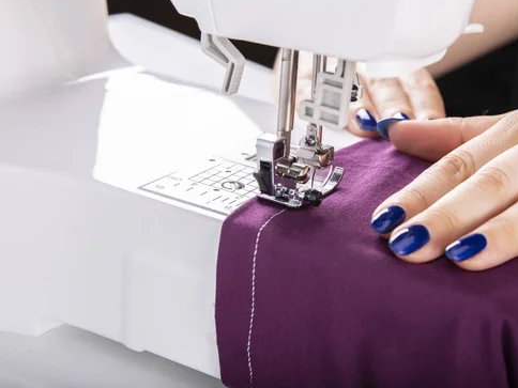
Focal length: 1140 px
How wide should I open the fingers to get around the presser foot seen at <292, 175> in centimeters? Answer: 2.1 cm
